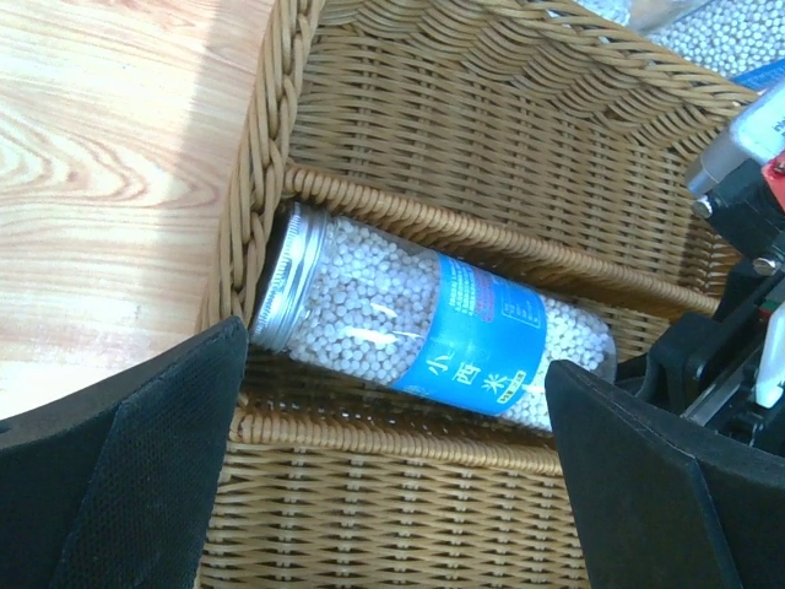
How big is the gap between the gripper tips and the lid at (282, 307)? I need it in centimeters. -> 5.3 centimeters
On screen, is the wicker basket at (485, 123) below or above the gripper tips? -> above
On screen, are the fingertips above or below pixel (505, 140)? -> below
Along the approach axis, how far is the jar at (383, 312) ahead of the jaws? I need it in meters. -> 0.039 meters
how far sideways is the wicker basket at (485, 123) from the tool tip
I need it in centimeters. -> right by 4.1 centimeters
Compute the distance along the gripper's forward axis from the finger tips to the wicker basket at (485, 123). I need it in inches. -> 6.2 inches
